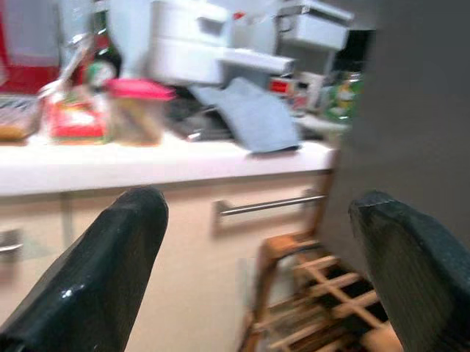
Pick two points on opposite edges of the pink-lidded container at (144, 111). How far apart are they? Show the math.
True size ~ 5.8 cm
Edge pixels: (111, 111), (164, 111)
Size in pixels = 164 - 111 = 53 px
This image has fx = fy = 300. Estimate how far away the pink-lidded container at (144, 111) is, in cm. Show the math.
Depth = focal length * true size / size in pixels = 300 * 5.8 / 53 = 32.8 cm
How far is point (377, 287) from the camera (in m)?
0.085
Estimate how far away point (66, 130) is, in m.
0.313
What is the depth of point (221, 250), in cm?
46.6
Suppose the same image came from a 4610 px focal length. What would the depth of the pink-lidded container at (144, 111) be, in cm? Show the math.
Depth = focal length * true size / size in pixels = 4610 * 5.8 / 53 = 504.5 cm
